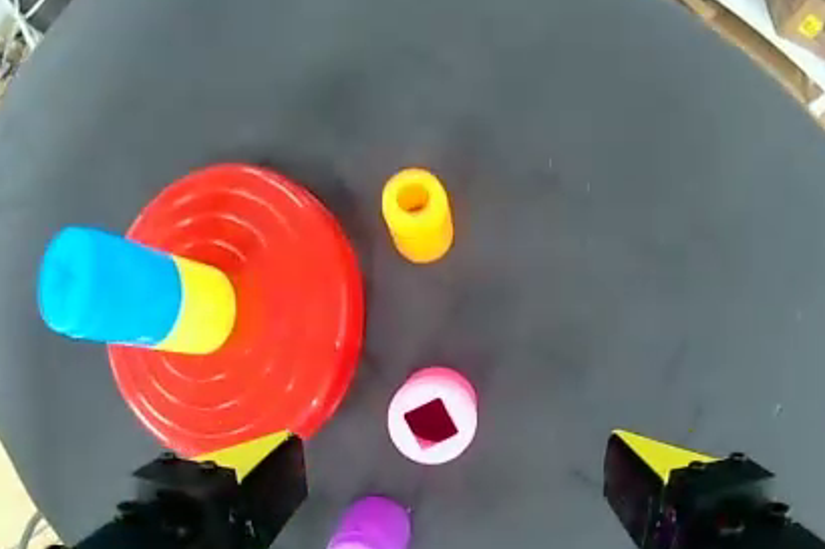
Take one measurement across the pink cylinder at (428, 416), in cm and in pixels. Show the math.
Physical size ≈ 3.4 cm
Opposite edges: (387, 416), (475, 416)
Size in the image = 475 - 387 = 88 px
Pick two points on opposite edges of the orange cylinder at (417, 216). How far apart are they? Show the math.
Physical size ≈ 2.7 cm
Opposite edges: (385, 216), (449, 216)
Size in the image = 449 - 385 = 64 px
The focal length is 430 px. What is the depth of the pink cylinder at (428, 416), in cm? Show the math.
Depth = focal length · physical size / size in the image = 430 · 3.4 / 88 = 16.6 cm
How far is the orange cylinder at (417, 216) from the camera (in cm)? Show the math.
Depth = focal length · physical size / size in the image = 430 · 2.7 / 64 = 18.1 cm
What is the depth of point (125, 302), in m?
0.12
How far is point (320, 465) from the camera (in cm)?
20.4
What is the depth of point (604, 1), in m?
0.24
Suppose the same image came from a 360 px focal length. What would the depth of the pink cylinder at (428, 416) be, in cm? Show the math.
Depth = focal length · physical size / size in the image = 360 · 3.4 / 88 = 13.9 cm
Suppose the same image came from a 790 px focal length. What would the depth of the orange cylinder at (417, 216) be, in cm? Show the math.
Depth = focal length · physical size / size in the image = 790 · 2.7 / 64 = 33.3 cm
